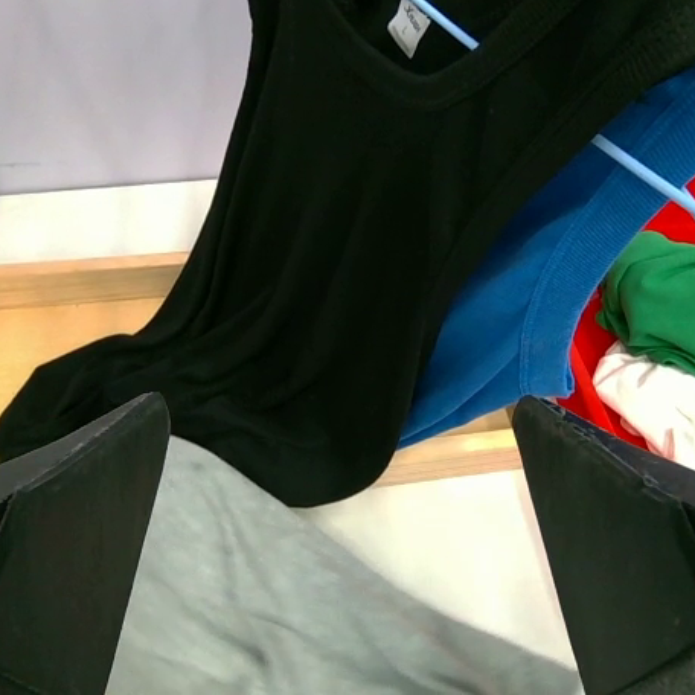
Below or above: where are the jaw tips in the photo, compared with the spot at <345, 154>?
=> In the photo, the jaw tips are below the spot at <345, 154>.
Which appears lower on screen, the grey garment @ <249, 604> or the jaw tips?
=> In the image, the grey garment @ <249, 604> appears lower than the jaw tips.
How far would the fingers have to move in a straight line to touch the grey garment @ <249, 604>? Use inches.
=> The grey garment @ <249, 604> is 13.7 in away.
